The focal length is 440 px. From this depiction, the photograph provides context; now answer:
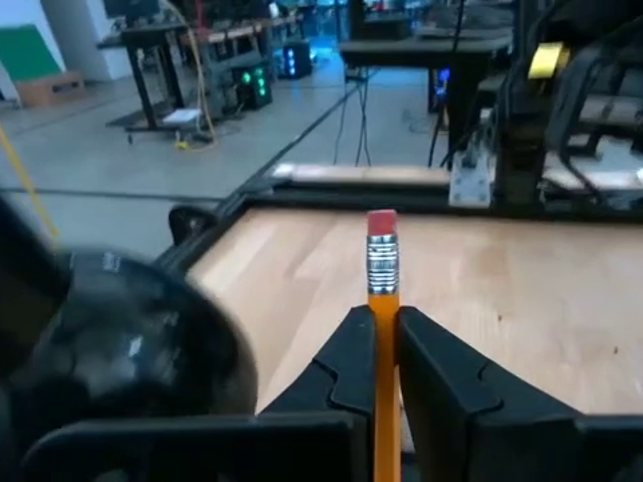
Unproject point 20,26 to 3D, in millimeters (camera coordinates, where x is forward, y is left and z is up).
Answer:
(5098, 3420, 2449)

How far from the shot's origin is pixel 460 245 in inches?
19.00

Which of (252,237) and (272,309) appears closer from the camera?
(272,309)

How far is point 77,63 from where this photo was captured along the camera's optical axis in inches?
214.71

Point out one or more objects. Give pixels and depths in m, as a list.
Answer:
- orange pencil [382,289]: 0.104 m

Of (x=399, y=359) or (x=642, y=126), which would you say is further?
(x=642, y=126)

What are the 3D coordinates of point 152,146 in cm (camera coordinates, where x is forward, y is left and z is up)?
(392.7, 150.0, 83.8)

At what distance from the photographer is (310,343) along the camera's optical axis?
1.230 feet

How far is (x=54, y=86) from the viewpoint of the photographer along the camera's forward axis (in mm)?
5352

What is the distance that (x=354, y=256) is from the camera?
0.49m

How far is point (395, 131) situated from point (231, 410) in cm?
339.5

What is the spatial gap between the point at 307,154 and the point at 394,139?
656 millimetres

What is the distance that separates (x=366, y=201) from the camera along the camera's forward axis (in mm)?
577

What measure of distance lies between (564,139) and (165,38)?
408.7 cm

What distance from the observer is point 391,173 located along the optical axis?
0.66 m

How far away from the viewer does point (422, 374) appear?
81 millimetres

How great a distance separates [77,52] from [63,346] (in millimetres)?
6425

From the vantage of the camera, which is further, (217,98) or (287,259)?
(217,98)
